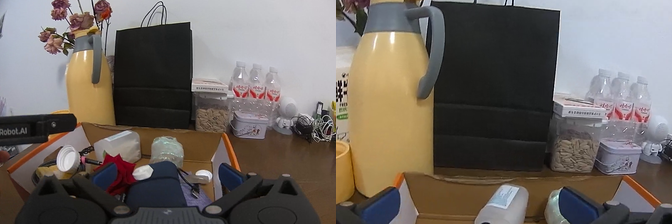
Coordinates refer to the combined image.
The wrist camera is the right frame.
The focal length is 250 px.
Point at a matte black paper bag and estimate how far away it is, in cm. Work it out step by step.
Location: (495, 84)
Opposite edges: (490, 170), (495, 4)
Apparent span = √((495 − 490)² + (170 − 4)²) = 166 px
Physical span ≈ 32.5 cm
Depth = focal length × physical span / apparent span = 250 × 32.5 / 166 = 48.9 cm
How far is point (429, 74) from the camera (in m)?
0.31
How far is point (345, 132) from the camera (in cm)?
41.0
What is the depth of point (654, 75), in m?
0.58
